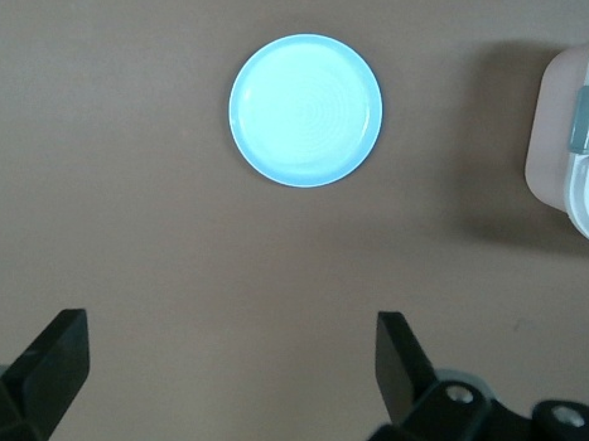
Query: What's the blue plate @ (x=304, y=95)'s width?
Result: 18.5 cm
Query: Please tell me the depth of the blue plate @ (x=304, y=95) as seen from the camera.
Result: 60.7 cm
